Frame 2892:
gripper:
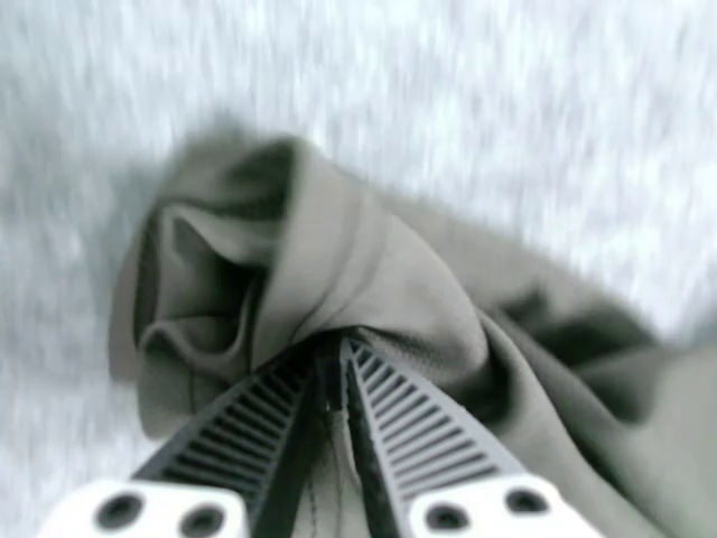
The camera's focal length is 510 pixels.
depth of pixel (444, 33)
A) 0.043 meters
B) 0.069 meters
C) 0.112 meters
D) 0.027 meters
C) 0.112 meters
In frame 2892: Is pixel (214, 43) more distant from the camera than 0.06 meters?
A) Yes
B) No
A) Yes
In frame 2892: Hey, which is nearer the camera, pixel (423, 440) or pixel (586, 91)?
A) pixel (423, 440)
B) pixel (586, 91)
A) pixel (423, 440)
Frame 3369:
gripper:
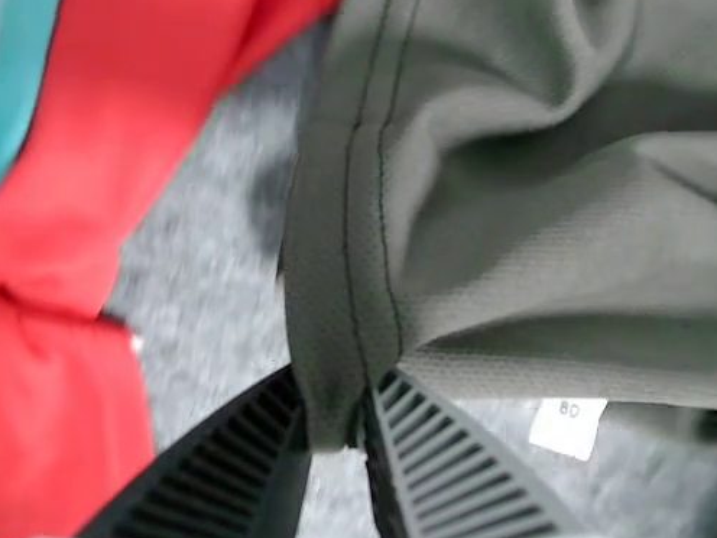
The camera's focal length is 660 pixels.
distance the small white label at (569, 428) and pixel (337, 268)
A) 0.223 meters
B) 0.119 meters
B) 0.119 meters
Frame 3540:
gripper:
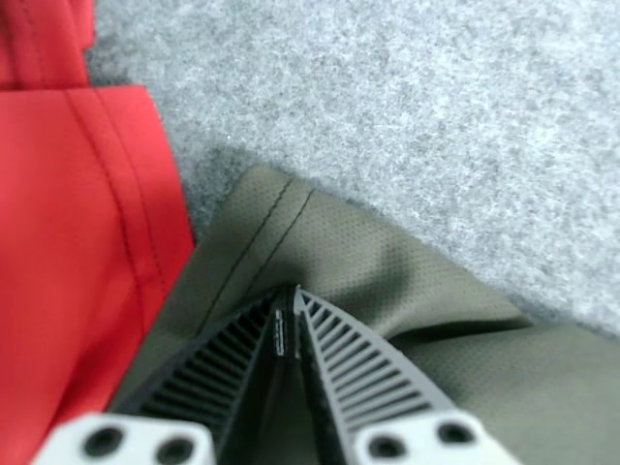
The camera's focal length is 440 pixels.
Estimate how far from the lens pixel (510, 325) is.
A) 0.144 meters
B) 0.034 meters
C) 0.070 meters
A) 0.144 meters
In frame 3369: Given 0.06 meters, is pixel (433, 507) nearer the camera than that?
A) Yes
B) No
B) No
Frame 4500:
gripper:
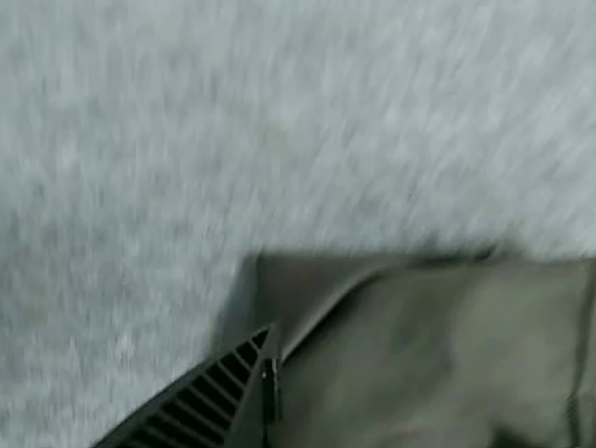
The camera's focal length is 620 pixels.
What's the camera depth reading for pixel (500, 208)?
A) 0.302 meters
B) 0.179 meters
A) 0.302 meters
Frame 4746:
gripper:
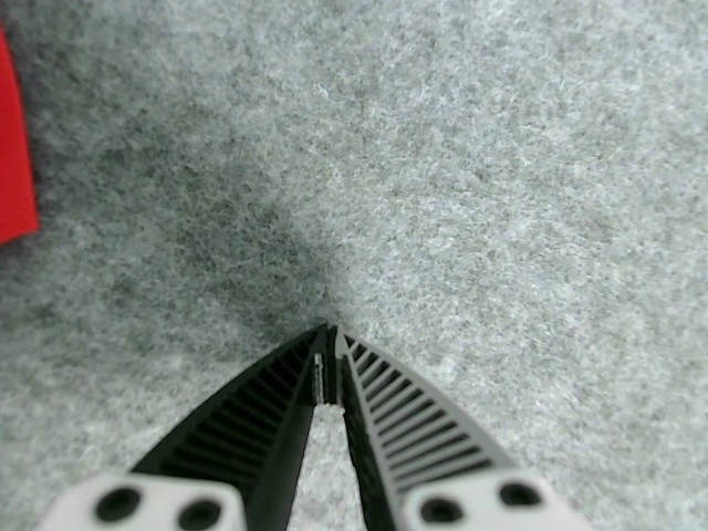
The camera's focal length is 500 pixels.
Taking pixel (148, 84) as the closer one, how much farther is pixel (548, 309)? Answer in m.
0.021 meters.
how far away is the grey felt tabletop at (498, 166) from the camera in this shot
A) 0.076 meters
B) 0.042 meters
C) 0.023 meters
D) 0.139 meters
D) 0.139 meters
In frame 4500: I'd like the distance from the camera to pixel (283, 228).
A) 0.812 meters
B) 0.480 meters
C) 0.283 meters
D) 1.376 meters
C) 0.283 meters
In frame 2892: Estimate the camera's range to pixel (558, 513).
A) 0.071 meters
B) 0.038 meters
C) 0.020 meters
A) 0.071 meters
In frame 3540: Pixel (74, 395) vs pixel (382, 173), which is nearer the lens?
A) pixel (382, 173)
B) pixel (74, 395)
B) pixel (74, 395)
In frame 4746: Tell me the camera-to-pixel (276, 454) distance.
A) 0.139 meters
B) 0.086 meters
B) 0.086 meters
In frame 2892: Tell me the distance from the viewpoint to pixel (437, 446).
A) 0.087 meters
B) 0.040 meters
A) 0.087 meters
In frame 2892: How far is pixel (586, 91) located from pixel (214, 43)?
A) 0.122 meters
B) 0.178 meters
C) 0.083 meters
C) 0.083 meters
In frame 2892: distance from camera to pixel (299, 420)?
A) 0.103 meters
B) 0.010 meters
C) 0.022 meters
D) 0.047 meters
A) 0.103 meters
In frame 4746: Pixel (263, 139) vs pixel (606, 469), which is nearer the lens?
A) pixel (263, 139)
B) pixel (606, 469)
A) pixel (263, 139)
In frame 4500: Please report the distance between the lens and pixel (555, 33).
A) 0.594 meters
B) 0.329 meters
B) 0.329 meters
